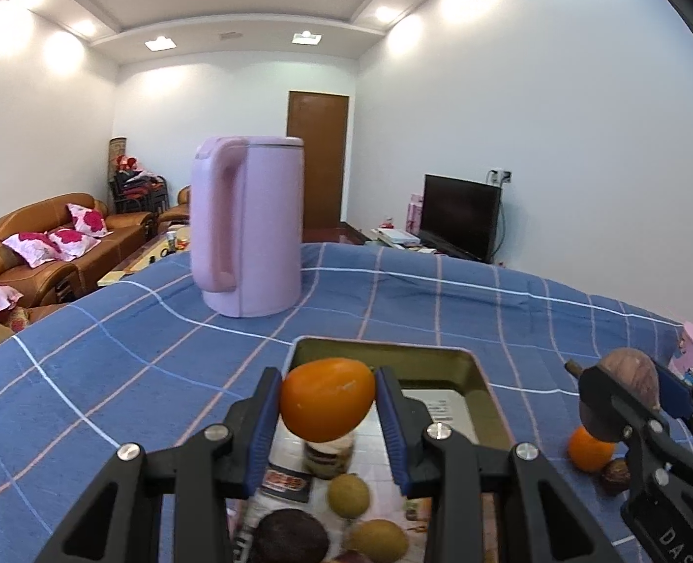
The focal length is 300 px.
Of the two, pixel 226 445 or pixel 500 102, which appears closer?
pixel 226 445

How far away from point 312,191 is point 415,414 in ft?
14.123

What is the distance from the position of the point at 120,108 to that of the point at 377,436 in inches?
190.99

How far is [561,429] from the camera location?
196 millimetres

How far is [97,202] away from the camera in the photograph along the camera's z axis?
240.4 cm

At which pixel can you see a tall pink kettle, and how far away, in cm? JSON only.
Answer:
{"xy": [248, 228], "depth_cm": 31.0}

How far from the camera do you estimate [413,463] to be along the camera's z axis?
0.219ft

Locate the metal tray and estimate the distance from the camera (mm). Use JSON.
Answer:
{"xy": [479, 381], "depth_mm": 203}

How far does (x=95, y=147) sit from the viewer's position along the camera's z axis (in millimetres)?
2535

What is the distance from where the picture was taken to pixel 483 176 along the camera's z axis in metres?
1.686

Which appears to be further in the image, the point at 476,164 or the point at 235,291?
the point at 476,164

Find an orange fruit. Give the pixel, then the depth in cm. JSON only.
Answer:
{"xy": [327, 398], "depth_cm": 10.1}

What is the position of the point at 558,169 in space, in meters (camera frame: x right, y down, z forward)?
(1.047, -0.560, 1.132)

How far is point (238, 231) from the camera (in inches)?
12.03

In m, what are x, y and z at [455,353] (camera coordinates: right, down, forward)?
(0.090, 0.058, 0.232)

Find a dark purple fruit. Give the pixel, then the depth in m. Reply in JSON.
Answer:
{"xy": [292, 543], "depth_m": 0.097}

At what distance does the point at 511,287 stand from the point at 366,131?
12.090 feet

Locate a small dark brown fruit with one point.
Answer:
[616,475]

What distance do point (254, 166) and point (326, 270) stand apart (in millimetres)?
199

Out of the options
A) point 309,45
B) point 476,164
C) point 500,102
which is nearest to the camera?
point 500,102

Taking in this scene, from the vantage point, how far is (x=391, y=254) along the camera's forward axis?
438 millimetres

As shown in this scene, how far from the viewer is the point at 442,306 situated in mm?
387

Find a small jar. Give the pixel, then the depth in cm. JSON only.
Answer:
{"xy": [328, 457], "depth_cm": 14.9}
